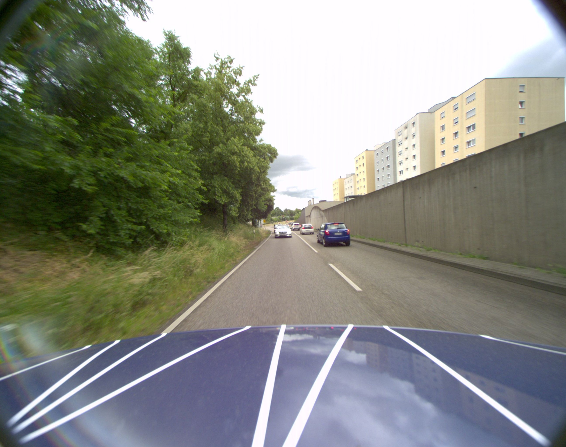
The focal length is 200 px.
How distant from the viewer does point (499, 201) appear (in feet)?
18.3

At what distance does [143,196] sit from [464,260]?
1155 cm

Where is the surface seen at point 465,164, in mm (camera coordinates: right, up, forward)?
(5963, 2014, 6525)

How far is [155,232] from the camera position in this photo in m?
6.54

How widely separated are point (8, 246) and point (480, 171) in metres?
12.3

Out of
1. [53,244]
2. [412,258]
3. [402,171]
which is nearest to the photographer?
[53,244]

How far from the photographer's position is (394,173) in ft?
184

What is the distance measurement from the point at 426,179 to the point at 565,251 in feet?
15.8

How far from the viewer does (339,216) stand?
73.1 feet

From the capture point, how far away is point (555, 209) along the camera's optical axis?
444cm

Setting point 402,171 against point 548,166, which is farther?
point 402,171

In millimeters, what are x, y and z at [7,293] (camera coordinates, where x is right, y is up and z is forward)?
(-4719, -1164, 3394)

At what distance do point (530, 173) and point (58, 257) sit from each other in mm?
11591

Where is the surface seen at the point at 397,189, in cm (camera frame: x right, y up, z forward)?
(604, 195, 1059)

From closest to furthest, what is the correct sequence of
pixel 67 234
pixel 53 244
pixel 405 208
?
pixel 53 244 → pixel 67 234 → pixel 405 208

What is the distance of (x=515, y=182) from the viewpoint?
17.0 feet

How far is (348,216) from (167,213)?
52.2 feet

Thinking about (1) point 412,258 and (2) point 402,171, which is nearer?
(1) point 412,258

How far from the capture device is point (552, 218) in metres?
4.50

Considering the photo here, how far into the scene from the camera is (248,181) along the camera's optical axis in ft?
44.4

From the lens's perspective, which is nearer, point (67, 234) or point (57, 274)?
point (57, 274)

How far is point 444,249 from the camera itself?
7.66 m

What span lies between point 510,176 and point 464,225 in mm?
1938
